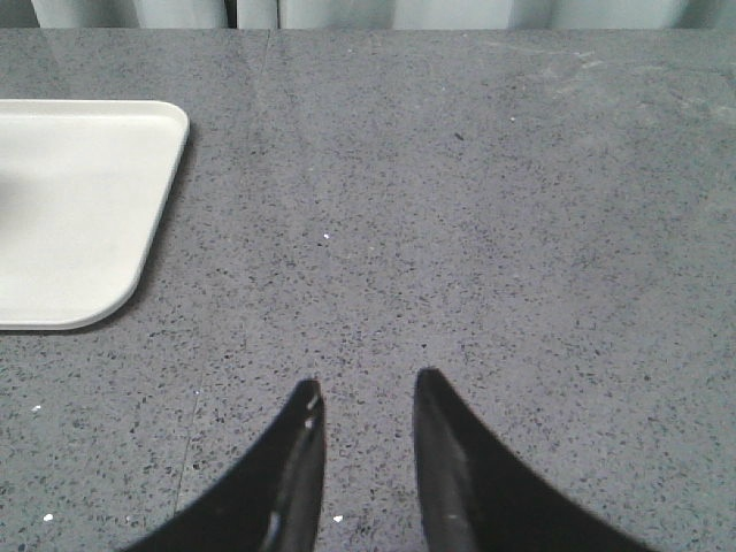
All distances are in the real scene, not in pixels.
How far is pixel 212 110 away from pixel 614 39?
1.325 feet

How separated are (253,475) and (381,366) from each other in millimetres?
228

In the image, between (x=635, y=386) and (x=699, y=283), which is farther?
(x=699, y=283)

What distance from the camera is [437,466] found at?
0.289ft

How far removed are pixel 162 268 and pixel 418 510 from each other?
0.205m

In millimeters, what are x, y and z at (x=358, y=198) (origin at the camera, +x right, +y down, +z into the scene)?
(-4, -45, 399)

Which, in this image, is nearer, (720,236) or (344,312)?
(344,312)

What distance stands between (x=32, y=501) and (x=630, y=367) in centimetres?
29.7

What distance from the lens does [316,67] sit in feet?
1.731

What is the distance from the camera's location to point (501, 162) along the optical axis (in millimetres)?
429

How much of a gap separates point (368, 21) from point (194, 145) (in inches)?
10.23

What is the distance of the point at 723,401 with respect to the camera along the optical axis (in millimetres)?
291

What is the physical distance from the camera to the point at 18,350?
0.306 meters

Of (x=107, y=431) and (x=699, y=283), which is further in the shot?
(x=699, y=283)

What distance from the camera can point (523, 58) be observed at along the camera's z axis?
54.5 cm

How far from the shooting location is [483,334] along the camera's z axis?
318 mm

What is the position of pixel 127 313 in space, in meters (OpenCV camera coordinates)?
(-0.135, 0.029, 0.324)

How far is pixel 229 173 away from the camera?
0.415 metres

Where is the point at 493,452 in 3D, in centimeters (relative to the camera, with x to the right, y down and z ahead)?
(1.9, 2.7, 8.2)

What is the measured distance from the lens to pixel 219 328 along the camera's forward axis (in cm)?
31.8

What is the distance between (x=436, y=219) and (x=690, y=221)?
0.564ft

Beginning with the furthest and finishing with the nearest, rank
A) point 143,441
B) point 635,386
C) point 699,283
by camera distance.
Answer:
point 699,283
point 635,386
point 143,441

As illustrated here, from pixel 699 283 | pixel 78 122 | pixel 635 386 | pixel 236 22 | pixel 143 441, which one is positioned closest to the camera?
pixel 143 441
